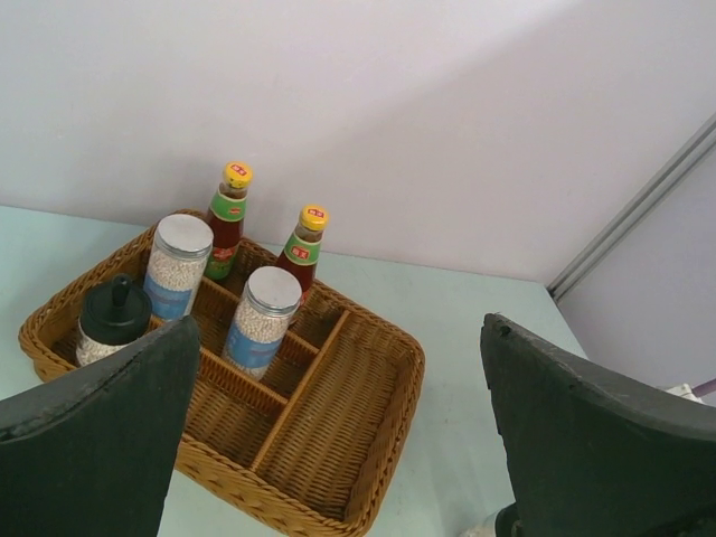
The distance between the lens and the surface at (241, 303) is 50.1 cm.
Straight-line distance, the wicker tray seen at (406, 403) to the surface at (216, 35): 48.2 cm.
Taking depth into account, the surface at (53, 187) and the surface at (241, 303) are 34.1 cm apart.
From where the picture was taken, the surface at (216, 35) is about 53.8 cm away.
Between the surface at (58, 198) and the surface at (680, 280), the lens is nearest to the surface at (58, 198).
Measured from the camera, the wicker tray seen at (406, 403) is 58.2 cm away.
